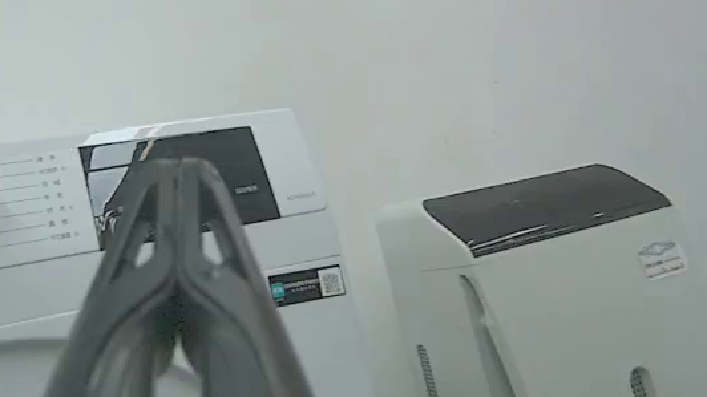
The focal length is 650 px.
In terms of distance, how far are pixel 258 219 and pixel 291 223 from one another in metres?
0.030

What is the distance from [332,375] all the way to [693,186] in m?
1.274

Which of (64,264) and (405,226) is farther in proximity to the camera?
(405,226)

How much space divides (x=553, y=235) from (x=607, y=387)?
0.188m

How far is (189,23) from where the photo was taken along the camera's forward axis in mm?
1072

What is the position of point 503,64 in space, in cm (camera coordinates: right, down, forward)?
(28.7, -26.8, 137.3)

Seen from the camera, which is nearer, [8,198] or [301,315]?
[8,198]

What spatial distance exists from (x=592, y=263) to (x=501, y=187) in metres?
0.145

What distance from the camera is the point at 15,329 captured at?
1.352ft

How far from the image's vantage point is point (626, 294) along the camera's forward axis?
3.061ft

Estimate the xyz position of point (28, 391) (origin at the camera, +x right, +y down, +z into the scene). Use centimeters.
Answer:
(-22.2, 13.6, 42.2)

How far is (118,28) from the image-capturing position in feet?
3.314

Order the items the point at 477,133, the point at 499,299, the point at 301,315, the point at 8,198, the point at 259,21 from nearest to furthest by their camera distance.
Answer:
the point at 8,198
the point at 301,315
the point at 499,299
the point at 259,21
the point at 477,133

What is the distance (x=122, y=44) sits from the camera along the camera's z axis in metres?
1.011

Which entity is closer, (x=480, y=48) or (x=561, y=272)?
(x=561, y=272)

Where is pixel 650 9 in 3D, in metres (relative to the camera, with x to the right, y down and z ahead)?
(0.644, -0.422, 1.586)

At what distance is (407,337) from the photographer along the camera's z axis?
97.9 centimetres

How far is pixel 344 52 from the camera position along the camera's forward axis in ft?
3.966

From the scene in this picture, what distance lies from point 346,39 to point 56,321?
35.16 inches

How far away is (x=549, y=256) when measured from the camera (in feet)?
2.910

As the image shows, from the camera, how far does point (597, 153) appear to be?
1.444 meters

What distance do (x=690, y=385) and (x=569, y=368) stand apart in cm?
19.5

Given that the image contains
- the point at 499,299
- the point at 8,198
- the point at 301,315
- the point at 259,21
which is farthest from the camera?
the point at 259,21
